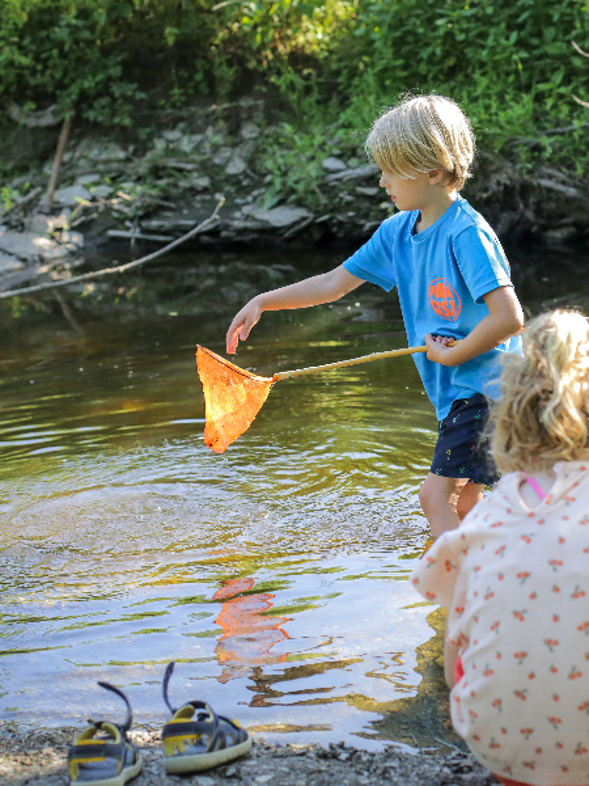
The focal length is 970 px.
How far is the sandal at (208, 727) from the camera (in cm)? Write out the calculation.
Opposite edges: (171, 661), (171, 773)
Physical size ≈ 24.1 cm
Size in the image = 773 − 661 = 112 px
Distance from the camera = focal length × physical size / size in the image = 970 × 24.1 / 112 = 208.7 cm
